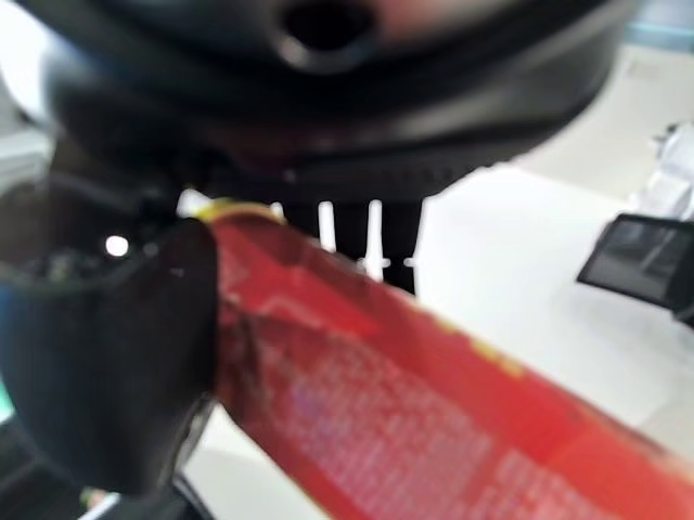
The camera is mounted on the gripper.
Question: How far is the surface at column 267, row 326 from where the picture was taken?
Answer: 7.8 cm, roughly.

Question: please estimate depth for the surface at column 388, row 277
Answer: Looks like 13.1 cm.

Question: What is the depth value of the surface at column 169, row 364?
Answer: Looks like 6.1 cm.

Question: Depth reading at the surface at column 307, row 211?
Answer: Roughly 10.3 cm.

